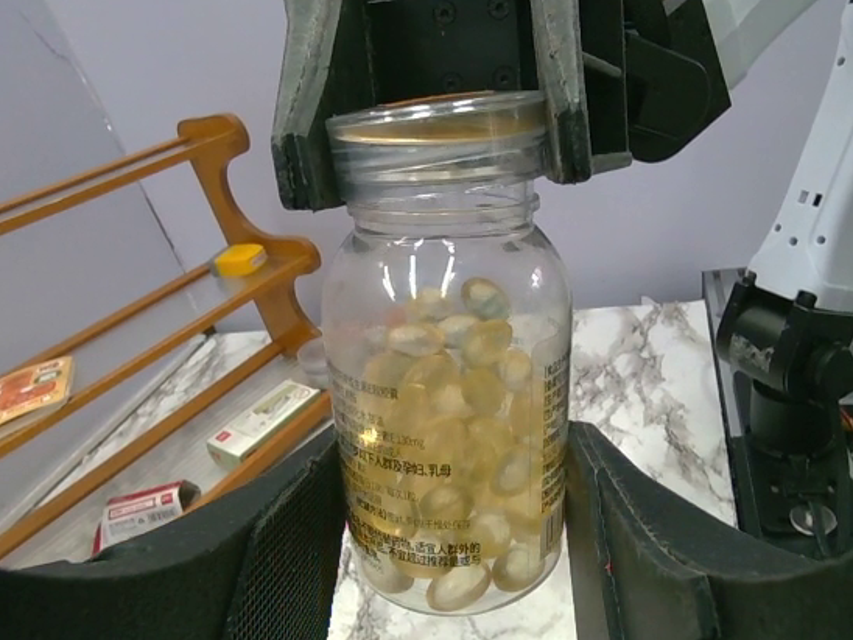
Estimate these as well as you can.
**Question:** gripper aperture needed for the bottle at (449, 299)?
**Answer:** 1.8 in

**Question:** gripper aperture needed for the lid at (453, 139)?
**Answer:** 0.5 in

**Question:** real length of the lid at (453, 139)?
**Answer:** 1.4 in

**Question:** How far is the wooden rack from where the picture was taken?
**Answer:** 23.7 in

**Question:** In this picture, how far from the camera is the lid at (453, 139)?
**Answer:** 3.7 in

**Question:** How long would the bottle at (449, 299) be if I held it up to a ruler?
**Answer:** 3.8 in

